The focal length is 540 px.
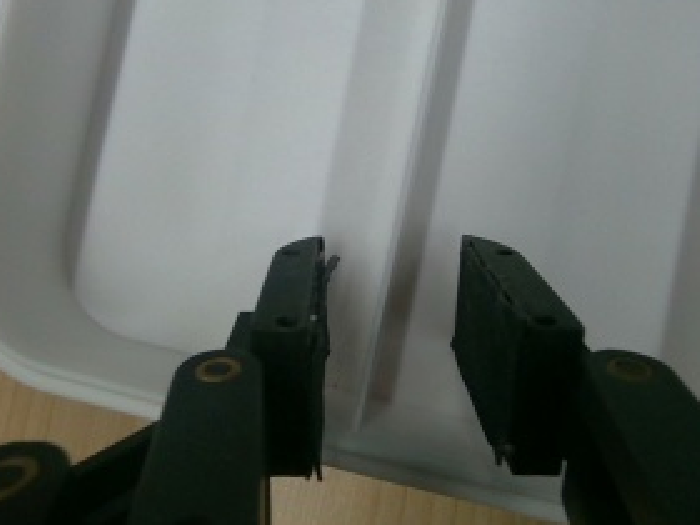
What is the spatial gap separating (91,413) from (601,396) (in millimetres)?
220

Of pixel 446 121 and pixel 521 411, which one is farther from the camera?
pixel 446 121

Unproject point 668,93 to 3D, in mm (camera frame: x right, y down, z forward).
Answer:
(100, -53, 170)

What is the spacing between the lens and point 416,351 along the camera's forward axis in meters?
0.17

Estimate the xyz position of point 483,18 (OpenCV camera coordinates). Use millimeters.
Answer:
(43, -79, 174)

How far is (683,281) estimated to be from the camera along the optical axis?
0.17 m

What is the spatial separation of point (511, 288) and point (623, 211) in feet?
0.34

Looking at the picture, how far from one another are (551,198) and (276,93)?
9.5cm

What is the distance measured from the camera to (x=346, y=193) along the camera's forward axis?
0.582 ft

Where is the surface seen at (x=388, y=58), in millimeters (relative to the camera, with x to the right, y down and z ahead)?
(12, -66, 175)

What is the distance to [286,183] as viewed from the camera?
177 millimetres

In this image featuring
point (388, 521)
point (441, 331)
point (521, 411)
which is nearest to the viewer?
point (521, 411)

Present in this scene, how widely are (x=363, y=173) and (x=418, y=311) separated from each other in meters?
0.05

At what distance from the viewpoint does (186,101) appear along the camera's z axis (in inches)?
7.03

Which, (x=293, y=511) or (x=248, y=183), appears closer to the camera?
(x=248, y=183)

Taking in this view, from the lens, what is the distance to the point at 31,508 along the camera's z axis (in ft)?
0.17

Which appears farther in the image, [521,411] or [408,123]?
[408,123]

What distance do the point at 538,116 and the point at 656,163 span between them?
39 millimetres

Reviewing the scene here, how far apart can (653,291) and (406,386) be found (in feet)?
0.27

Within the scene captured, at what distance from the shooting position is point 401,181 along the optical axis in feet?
0.58

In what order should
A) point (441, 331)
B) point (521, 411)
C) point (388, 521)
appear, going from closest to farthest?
1. point (521, 411)
2. point (441, 331)
3. point (388, 521)

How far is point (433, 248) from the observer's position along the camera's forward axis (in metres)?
0.17

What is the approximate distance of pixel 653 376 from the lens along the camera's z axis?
0.229 ft
